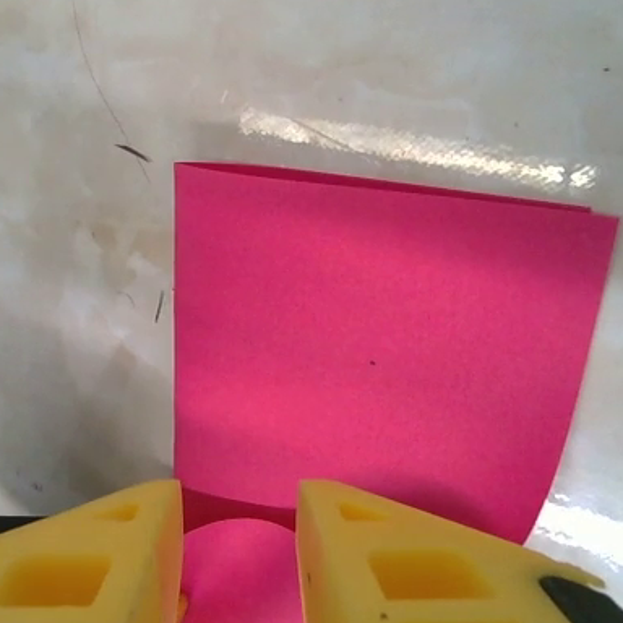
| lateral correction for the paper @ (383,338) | right |
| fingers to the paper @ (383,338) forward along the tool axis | 5.5 cm |
